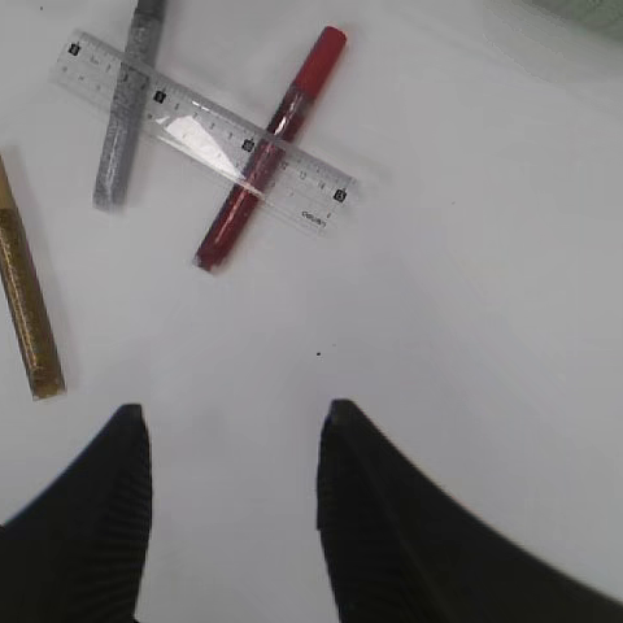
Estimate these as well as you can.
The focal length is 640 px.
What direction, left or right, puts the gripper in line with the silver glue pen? Hmm, left.
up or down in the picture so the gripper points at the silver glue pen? The answer is up.
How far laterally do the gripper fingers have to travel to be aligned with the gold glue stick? My estimate is 10.3 centimeters to the left.
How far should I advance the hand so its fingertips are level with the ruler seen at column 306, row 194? That'd be 18.9 centimeters.
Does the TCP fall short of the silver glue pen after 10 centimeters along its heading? yes
